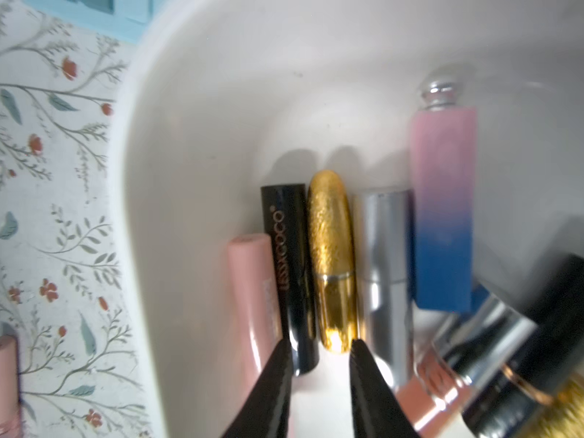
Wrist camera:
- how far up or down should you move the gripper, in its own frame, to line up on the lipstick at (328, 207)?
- up 46 mm
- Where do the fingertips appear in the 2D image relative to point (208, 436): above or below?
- above
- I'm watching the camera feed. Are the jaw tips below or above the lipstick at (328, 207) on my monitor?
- below
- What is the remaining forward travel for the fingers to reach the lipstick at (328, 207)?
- roughly 27 mm
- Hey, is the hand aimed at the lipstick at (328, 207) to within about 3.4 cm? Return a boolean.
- false
